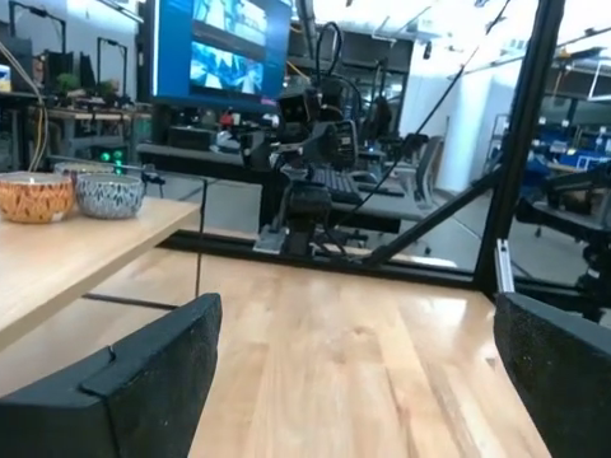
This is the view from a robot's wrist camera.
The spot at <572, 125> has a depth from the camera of 467.5 centimetres.
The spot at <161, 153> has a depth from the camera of 110.4 centimetres.
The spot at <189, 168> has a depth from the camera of 110.9 centimetres.
